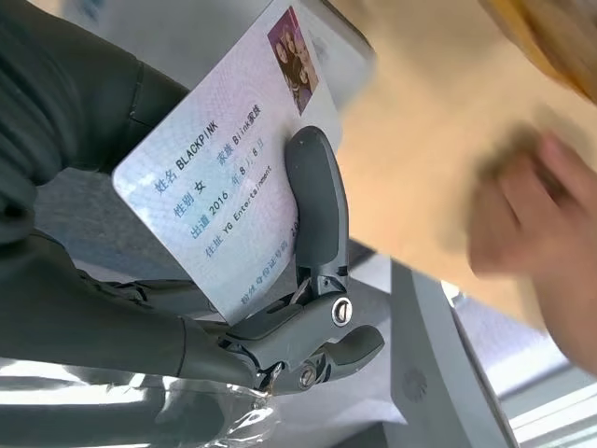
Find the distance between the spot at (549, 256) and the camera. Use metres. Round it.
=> approx. 0.28 m
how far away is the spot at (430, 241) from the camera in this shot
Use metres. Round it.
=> approx. 0.36 m
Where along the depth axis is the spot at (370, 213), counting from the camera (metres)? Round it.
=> approx. 0.32 m
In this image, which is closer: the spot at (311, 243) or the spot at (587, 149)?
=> the spot at (311, 243)
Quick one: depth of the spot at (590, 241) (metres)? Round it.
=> approx. 0.28 m
